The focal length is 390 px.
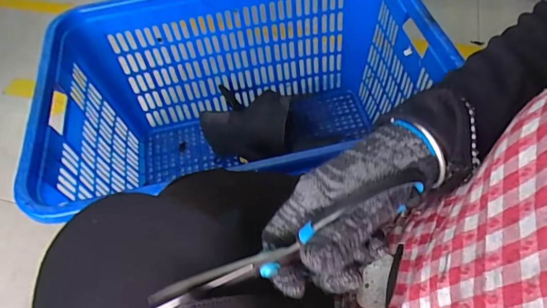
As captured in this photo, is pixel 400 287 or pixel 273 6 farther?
pixel 273 6

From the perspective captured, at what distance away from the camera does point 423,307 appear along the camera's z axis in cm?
22.3

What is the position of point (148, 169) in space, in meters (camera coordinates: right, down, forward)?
(-0.334, 0.041, 1.057)

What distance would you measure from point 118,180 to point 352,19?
0.686m

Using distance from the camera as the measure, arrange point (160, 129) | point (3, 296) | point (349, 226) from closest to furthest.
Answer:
1. point (349, 226)
2. point (3, 296)
3. point (160, 129)

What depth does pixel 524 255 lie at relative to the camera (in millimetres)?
164

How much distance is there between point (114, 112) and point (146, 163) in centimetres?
16.1

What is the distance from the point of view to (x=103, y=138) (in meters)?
0.905

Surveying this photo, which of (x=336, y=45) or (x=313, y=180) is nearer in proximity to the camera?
(x=313, y=180)

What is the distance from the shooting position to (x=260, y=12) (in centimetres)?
92.4

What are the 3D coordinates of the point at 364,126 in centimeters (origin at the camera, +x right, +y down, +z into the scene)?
(24.9, -7.5, 107.6)

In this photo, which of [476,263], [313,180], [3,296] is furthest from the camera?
[3,296]

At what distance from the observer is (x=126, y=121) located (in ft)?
3.399

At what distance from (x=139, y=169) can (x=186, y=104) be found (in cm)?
21.6

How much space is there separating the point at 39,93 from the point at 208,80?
430 millimetres

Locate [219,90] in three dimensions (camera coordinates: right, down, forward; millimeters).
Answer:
(-147, -172, 1075)

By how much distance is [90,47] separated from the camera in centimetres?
87.6

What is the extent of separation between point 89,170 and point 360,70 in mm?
727

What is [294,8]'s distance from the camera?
930mm

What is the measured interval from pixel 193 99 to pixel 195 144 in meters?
0.125

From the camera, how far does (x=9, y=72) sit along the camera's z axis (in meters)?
1.748

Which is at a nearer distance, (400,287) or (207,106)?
(400,287)

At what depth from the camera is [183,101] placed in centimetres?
108.6
